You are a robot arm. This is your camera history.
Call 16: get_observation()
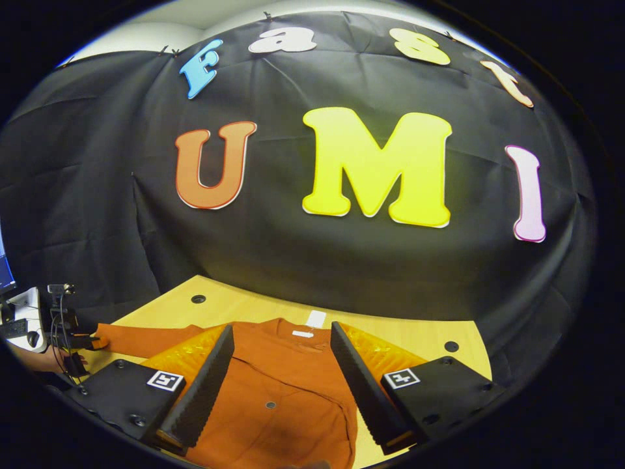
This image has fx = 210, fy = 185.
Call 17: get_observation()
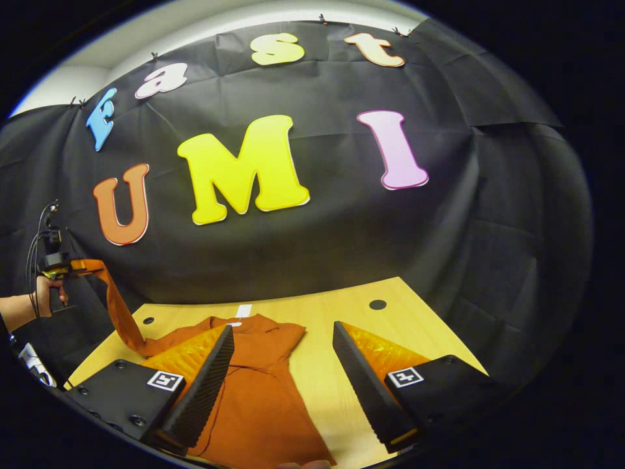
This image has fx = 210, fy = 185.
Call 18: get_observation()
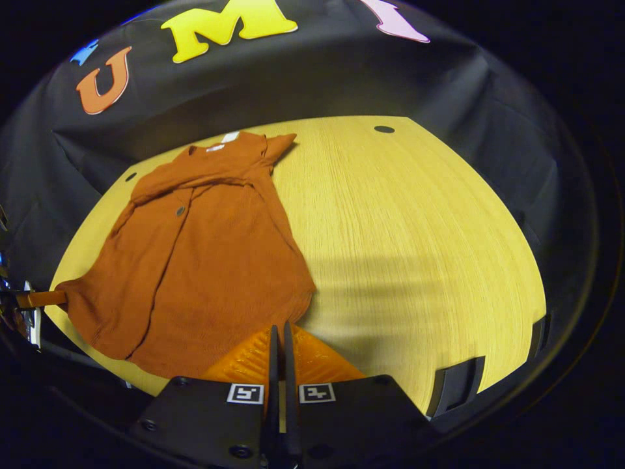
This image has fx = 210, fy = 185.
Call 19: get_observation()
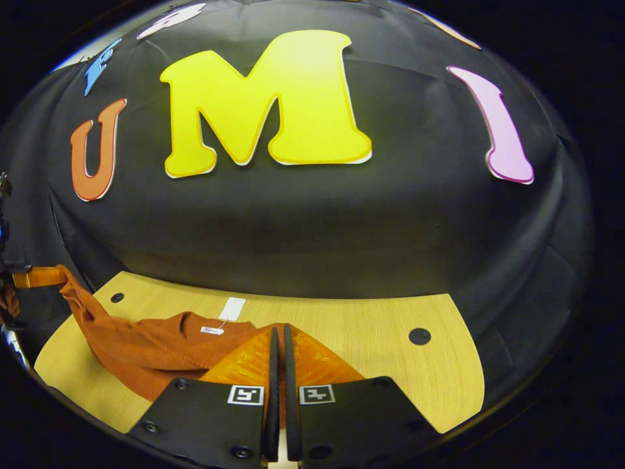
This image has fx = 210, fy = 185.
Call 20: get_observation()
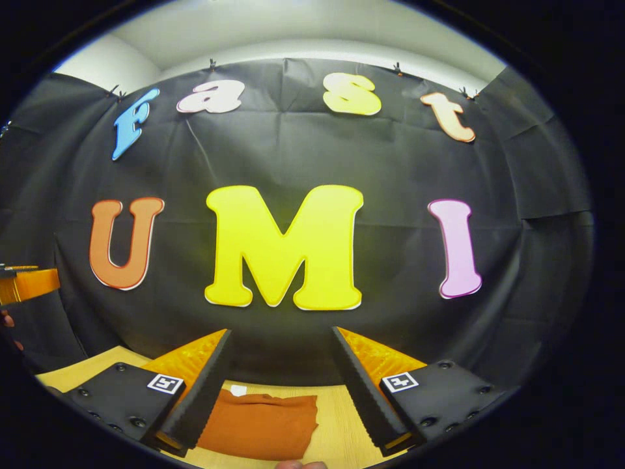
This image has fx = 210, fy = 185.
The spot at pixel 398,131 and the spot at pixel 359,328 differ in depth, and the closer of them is the spot at pixel 359,328.
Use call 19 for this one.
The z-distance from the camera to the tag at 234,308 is 446 mm.
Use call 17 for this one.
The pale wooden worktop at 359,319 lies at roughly 542 mm from the camera.
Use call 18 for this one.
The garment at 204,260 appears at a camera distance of 240 mm.
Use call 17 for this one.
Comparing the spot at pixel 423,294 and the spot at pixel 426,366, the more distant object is the spot at pixel 423,294.
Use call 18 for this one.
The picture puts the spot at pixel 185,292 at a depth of 208 mm.
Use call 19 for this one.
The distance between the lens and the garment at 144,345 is 270 mm.
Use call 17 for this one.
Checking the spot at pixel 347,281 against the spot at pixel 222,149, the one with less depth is the spot at pixel 222,149.
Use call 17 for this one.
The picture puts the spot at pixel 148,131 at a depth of 471 mm.
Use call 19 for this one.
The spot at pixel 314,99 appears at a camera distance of 257 mm.
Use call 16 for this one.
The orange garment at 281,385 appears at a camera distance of 317 mm.
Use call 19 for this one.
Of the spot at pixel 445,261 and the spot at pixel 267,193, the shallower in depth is the spot at pixel 267,193.
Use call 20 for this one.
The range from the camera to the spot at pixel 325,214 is 454 mm.
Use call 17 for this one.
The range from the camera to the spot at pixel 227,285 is 655 mm.
